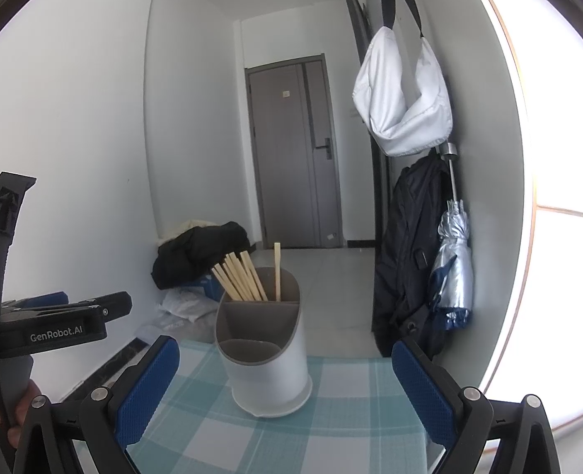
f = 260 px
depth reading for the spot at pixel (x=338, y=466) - 18.8cm
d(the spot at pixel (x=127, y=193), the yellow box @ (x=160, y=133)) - not in the image
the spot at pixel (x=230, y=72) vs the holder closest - the holder
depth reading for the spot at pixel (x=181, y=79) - 144.8cm
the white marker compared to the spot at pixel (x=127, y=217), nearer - not in frame
